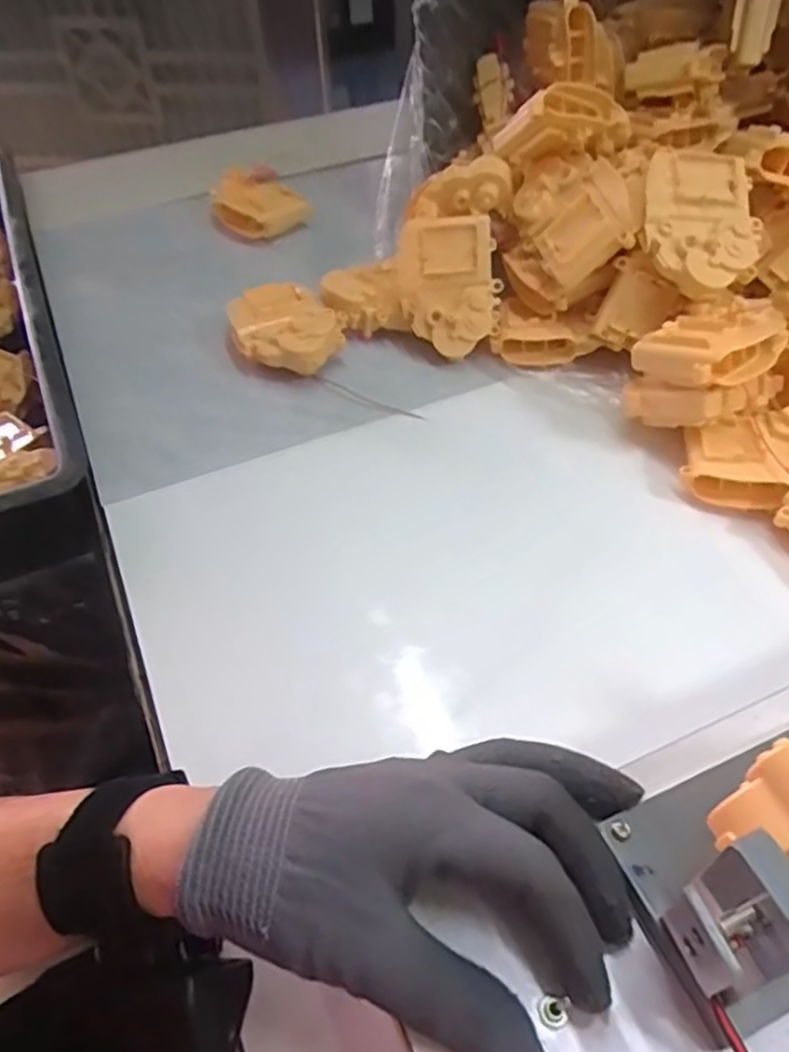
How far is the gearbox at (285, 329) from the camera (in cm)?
54.6
